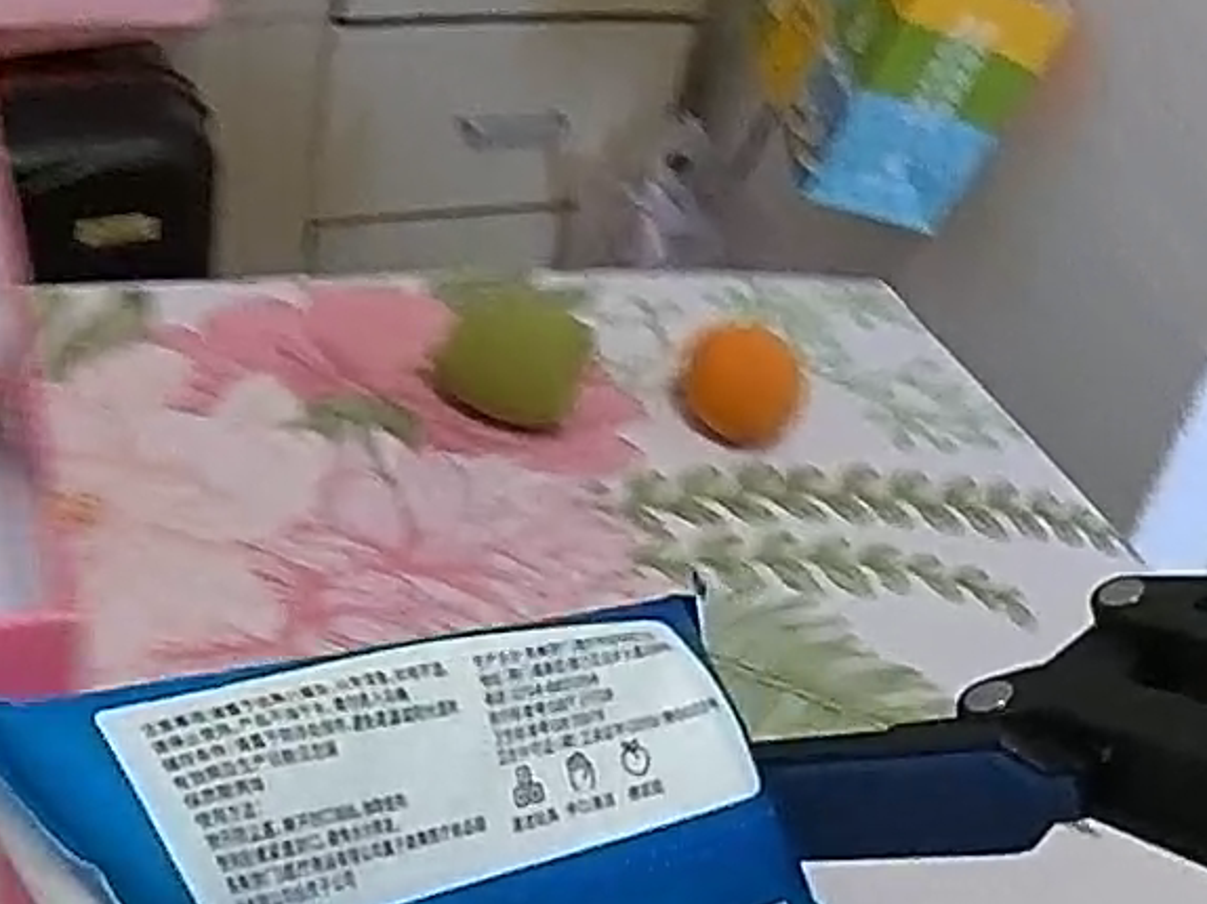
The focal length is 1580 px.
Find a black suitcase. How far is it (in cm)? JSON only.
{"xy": [116, 183], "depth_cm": 95.0}
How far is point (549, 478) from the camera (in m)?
0.508
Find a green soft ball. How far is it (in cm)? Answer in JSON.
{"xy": [509, 356], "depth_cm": 50.9}
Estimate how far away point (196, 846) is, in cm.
16.3
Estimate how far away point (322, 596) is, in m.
0.448
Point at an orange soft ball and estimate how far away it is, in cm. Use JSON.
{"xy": [741, 379], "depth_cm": 52.1}
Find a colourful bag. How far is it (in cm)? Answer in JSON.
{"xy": [922, 34], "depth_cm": 87.1}
